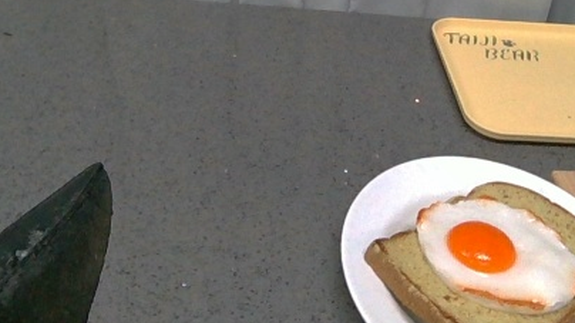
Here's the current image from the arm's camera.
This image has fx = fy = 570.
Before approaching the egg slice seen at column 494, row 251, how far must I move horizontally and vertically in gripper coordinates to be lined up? 11.8 centimetres right, 20.6 centimetres down
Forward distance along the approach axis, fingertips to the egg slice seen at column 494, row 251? approximately 17.8 centimetres
